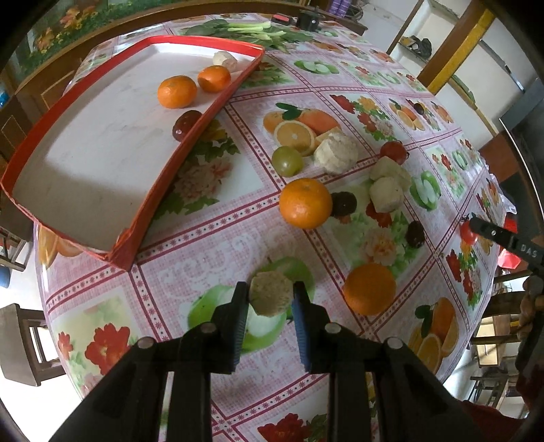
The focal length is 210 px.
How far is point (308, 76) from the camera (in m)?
0.228
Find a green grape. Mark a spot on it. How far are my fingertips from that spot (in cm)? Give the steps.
Where the fingertips would meet: pixel (268, 288), depth: about 13.1 cm
Green grape: pixel (288, 162), depth: about 14.6 cm
Forward = object depth - fingertip depth = 14.6 - 13.1 = 1.5 cm
Right of the fingertips: about 1.4 cm
Down from the fingertips: about -8.7 cm
Distance = sqrt(forward^2 + right^2 + down^2) = sqrt(1.5^2 + 1.4^2 + (-8.7)^2) = 8.9 cm
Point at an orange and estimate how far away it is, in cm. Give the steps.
Position in the image: (305, 200)
Edges: (279, 203), (332, 203)
Apparent size = 332 - 279 = 53 px
True size: about 3.4 cm
Distance from the camera = focal length * true size / apparent size = 210 * 3.4 / 53 = 13.5 cm
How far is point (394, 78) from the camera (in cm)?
32.9
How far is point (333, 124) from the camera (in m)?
0.198
